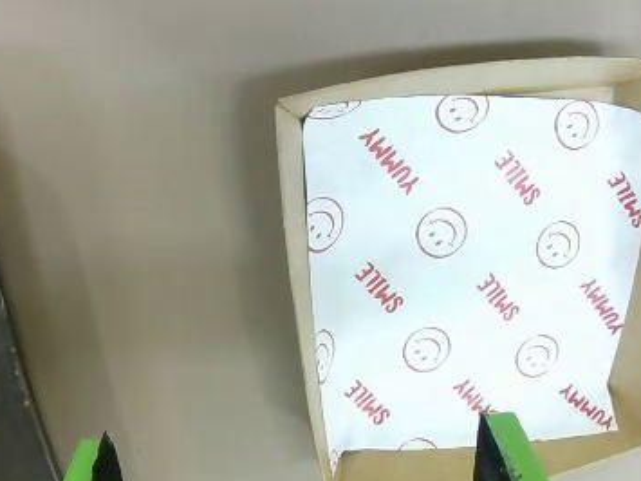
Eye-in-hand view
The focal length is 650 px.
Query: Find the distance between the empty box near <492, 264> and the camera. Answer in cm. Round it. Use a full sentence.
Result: From where the picture was taken, the empty box near <492, 264> is about 23 centimetres away.
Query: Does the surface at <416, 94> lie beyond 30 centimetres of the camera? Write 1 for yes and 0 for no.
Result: 0
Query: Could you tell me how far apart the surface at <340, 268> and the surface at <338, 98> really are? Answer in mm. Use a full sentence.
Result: A straight line from the surface at <340, 268> to the surface at <338, 98> would be 61 millimetres long.
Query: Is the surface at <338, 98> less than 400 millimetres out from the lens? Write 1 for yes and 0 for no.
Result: 1
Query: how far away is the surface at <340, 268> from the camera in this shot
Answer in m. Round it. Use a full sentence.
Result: The z-distance from the camera to the surface at <340, 268> is 0.22 metres.
